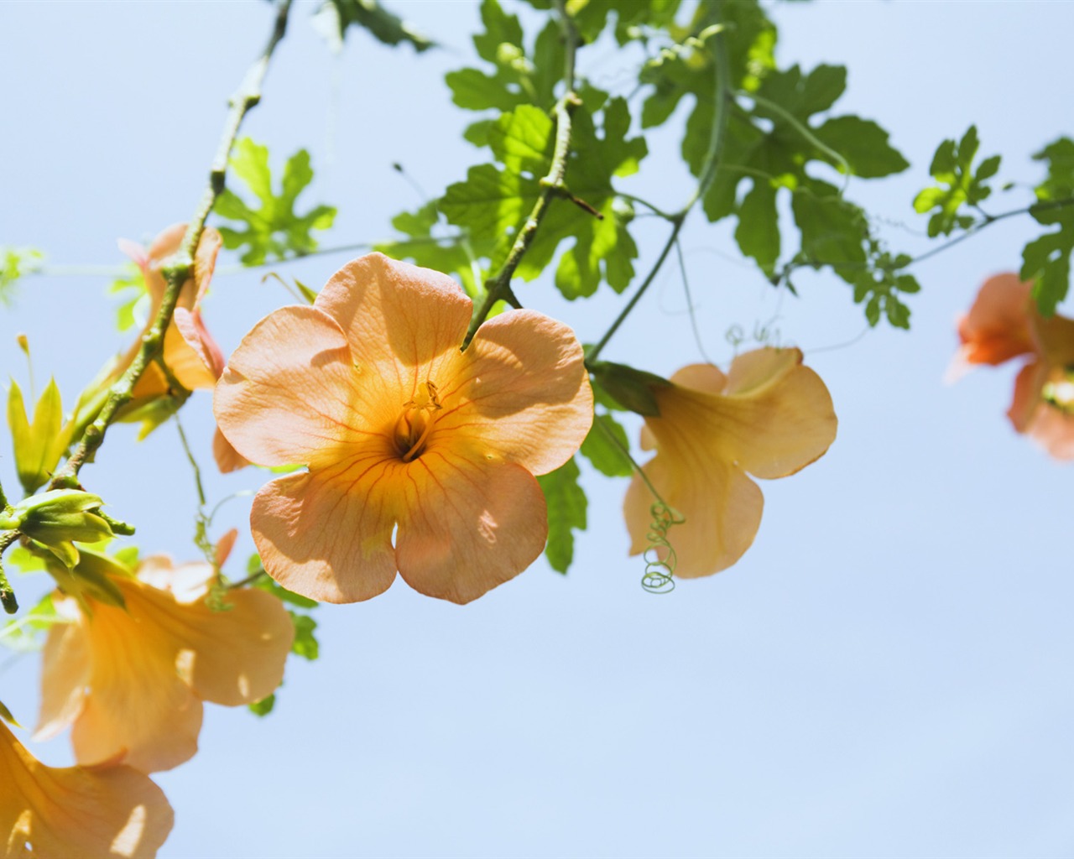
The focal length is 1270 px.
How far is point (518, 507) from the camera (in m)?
0.19
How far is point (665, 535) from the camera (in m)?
0.23
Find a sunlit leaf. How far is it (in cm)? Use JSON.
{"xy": [563, 513], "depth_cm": 27.6}
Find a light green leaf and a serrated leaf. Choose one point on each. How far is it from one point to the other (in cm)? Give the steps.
Light green leaf: pixel (272, 208), depth ≈ 34.4 cm
Serrated leaf: pixel (564, 219), depth ≈ 26.2 cm
Offset in the image plane ≈ 7.9 cm
Depth offset = 34.4 - 26.2 = 8.2 cm
Distance = sqrt(offset in the image plane^2 + depth offset^2) = sqrt(7.9^2 + 8.2^2) = 11.4 cm
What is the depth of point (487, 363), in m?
0.20
